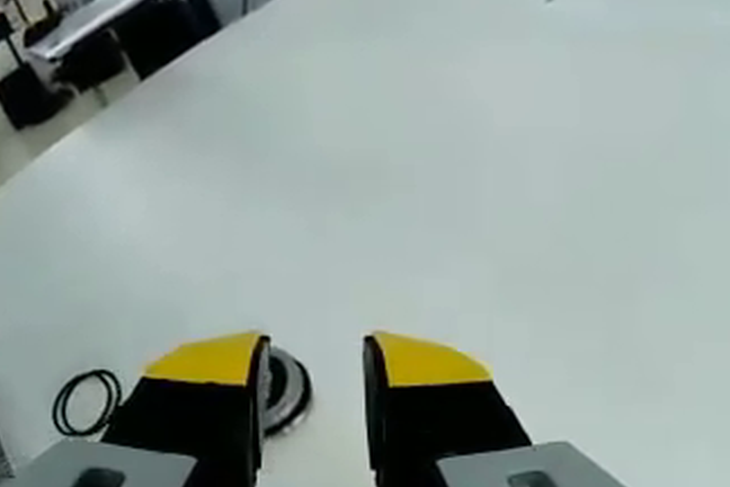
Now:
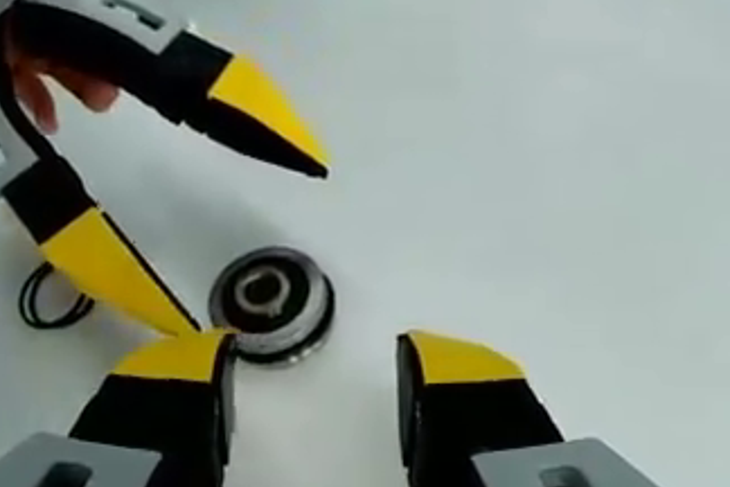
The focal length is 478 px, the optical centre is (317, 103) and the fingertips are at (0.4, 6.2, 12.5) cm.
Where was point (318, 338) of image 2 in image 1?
[302, 410]
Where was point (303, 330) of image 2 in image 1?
[288, 406]
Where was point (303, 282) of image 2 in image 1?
[282, 371]
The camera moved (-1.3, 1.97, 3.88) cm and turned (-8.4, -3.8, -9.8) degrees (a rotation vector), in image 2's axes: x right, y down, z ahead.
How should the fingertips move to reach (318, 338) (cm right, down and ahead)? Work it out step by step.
In image 1: (302, 410)
Lens distortion: too large to triangulate
Depth ≈ 14.4 cm
Right of the camera ≈ 0.0 cm
Down from the camera ≈ 7.7 cm
Offset = (right, down, depth) − fingertips = (0.0, 7.7, 14.4) − (0.4, 6.2, 12.5) = (-0.4, 1.5, 1.9) cm
Between the fingers? no
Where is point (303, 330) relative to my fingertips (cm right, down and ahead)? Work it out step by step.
In image 1: (288, 406)
Lens distortion: too large to triangulate
Depth ≈ 14.0 cm
Right of the camera ≈ -0.5 cm
Down from the camera ≈ 7.2 cm
Offset = (right, down, depth) − fingertips = (-0.5, 7.2, 14.0) − (0.4, 6.2, 12.5) = (-0.9, 1.0, 1.5) cm
Between the fingers? maybe
